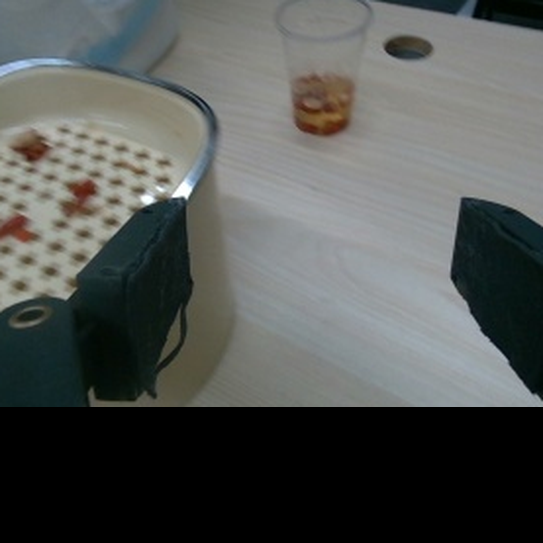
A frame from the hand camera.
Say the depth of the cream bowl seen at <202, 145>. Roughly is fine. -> 16 cm
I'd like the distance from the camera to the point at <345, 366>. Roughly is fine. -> 23 cm
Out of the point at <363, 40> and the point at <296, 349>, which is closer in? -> The point at <296, 349>
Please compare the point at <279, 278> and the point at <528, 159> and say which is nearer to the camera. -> The point at <279, 278>
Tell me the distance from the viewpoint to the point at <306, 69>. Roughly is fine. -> 30 cm
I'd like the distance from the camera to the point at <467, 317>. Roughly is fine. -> 24 cm
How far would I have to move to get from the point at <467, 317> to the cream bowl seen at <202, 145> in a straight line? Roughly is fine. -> 18 cm
